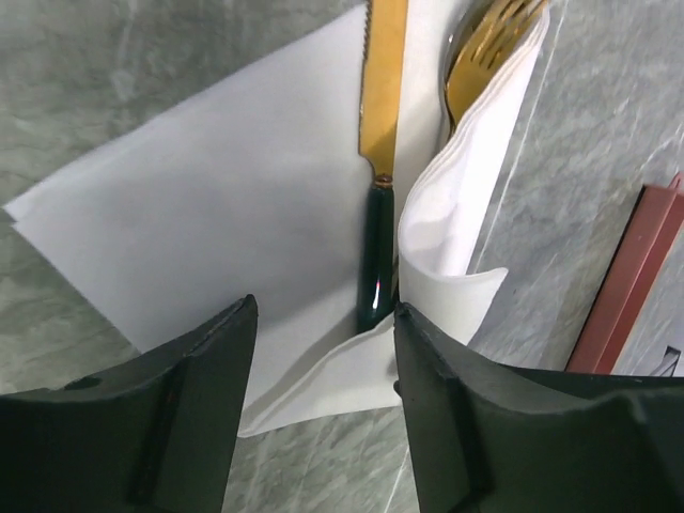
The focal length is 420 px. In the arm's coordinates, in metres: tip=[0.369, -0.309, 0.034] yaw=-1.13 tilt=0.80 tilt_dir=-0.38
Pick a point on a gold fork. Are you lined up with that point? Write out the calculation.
Gold fork: pixel (509, 18)
Going straight down, the gripper lands at: (296, 289)
Error right in the picture ~ 0.086 m
Error up in the picture ~ 0.100 m
Picture right, in the arm's axes = (cos(yaw), sin(yaw)) = (cos(-1.13), sin(-1.13)) = (0.427, -0.904)
Picture up, in the arm's axes = (-sin(yaw), cos(yaw)) = (0.904, 0.427)
Move = error right * picture right + error up * picture up = 0.086 * (0.427, -0.904) + 0.100 * (0.904, 0.427) = (0.127, -0.035) m
Target = tip + move = (0.369, -0.309) + (0.127, -0.035) = (0.496, -0.344) m
Distance to move = sqrt(0.127**2 + (-0.035)**2) = 0.132 m
Lined up (within 0.02 m)? 0.132 >= 0.02, so no
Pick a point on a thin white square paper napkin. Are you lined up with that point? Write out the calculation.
Thin white square paper napkin: pixel (231, 198)
Going straight down, the gripper lands at: (296, 289)
Error right in the picture ~ -0.023 m
Error up in the picture ~ 0.040 m
Picture right, in the arm's axes = (cos(yaw), sin(yaw)) = (cos(-1.13), sin(-1.13)) = (0.427, -0.904)
Picture up, in the arm's axes = (-sin(yaw), cos(yaw)) = (0.904, 0.427)
Move = error right * picture right + error up * picture up = -0.023 * (0.427, -0.904) + 0.040 * (0.904, 0.427) = (0.026, 0.038) m
Target = tip + move = (0.369, -0.309) + (0.026, 0.038) = (0.395, -0.271) m
Distance to move = sqrt(0.026**2 + 0.038**2) = 0.046 m
Lined up (within 0.02 m)? 0.046 >= 0.02, so no
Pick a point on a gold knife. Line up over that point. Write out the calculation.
Gold knife: pixel (386, 15)
Going straight down, the gripper lands at: (296, 289)
Error right in the picture ~ 0.034 m
Error up in the picture ~ 0.097 m
Picture right, in the arm's axes = (cos(yaw), sin(yaw)) = (cos(-1.13), sin(-1.13)) = (0.427, -0.904)
Picture up, in the arm's axes = (-sin(yaw), cos(yaw)) = (0.904, 0.427)
Move = error right * picture right + error up * picture up = 0.034 * (0.427, -0.904) + 0.097 * (0.904, 0.427) = (0.102, 0.011) m
Target = tip + move = (0.369, -0.309) + (0.102, 0.011) = (0.471, -0.298) m
Distance to move = sqrt(0.102**2 + 0.011**2) = 0.103 m
Lined up before the move (within 0.02 m)? 0.103 >= 0.02, so no
